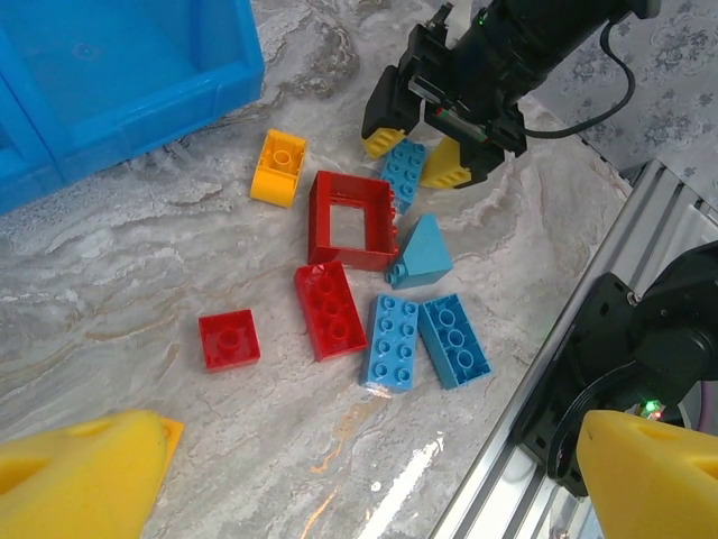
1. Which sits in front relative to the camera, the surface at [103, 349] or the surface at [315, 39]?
The surface at [103, 349].
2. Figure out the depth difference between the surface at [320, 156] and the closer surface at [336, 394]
0.076 m.
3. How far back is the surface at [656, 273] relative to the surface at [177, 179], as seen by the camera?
0.127 m.
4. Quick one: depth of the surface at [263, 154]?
0.326 m.
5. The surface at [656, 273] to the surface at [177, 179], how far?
0.462 m.
